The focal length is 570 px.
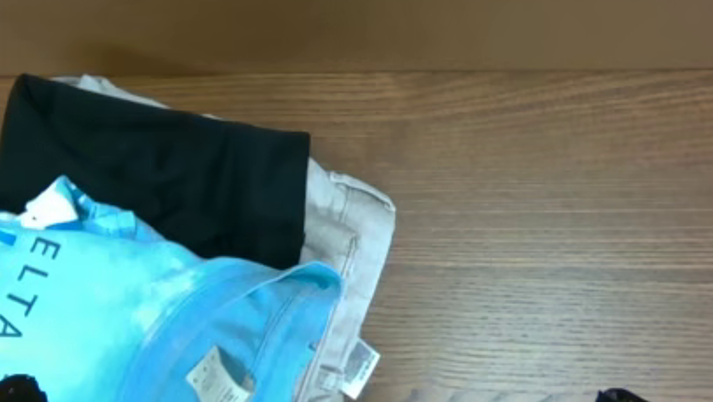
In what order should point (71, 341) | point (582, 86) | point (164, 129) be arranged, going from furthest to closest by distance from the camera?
point (582, 86) > point (164, 129) > point (71, 341)

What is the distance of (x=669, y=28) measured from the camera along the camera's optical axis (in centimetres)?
41.1

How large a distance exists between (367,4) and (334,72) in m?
0.112

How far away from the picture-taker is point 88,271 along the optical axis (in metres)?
0.285

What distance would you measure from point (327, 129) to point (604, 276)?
0.796ft

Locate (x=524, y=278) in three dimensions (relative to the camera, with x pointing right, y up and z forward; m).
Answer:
(0.124, -0.058, 0.434)

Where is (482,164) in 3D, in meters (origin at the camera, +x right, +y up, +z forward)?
(0.099, 0.029, 0.462)

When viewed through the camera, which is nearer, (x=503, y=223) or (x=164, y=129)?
(x=164, y=129)

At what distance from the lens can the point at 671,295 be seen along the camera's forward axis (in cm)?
42.6

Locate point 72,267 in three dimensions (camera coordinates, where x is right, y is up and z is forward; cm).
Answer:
(-14.6, -3.4, 28.4)

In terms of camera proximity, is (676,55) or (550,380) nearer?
(550,380)

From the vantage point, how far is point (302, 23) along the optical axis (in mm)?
413

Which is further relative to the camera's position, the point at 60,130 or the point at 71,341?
the point at 60,130

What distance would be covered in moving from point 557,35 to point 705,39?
0.107 m

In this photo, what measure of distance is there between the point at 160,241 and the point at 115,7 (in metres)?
0.191

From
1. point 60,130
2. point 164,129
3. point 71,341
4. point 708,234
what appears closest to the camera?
point 71,341

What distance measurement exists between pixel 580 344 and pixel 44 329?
350 mm

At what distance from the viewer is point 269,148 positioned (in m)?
0.379

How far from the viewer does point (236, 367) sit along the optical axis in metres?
0.285

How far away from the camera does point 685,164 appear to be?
1.496 ft

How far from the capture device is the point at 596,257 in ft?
1.433

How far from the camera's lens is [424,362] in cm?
41.8

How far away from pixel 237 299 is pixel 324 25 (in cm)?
21.5
